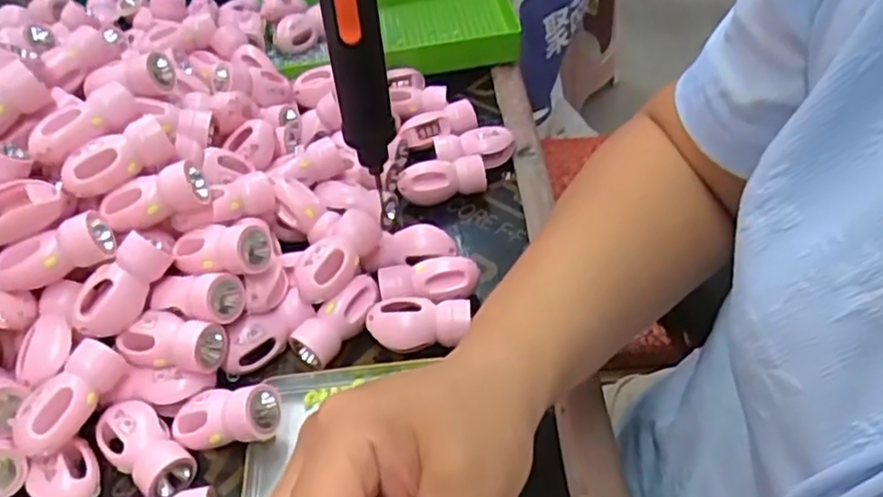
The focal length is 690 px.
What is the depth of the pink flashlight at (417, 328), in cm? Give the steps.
Edges: (365, 321), (471, 321)
Physical size ≈ 6.8 cm
Size in the image = 471 - 365 = 106 px
Depth = focal length · physical size / size in the image = 690 · 6.8 / 106 = 44.3 cm
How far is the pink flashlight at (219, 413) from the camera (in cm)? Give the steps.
Edges: (171, 427), (281, 411)
Physical size ≈ 6.3 cm
Size in the image = √((281 - 171)² + (427 - 411)²) = 111 px
Depth = focal length · physical size / size in the image = 690 · 6.3 / 111 = 39.2 cm
